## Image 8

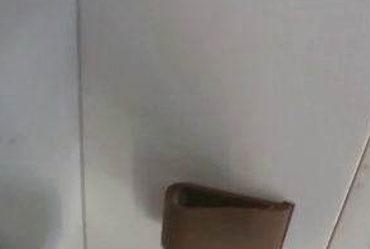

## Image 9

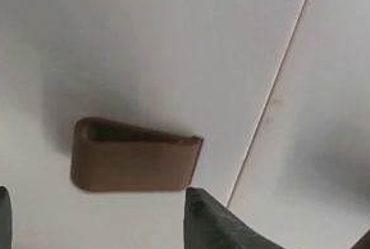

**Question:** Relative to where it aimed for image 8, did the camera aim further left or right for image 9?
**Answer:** Right

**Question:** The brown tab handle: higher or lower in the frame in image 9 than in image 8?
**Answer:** Higher

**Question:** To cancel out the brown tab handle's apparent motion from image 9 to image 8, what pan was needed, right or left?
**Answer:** Right

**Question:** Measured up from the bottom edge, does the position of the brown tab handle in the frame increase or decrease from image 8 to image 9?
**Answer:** Increase

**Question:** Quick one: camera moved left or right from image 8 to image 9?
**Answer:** Right

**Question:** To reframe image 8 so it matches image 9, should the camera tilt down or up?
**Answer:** Down

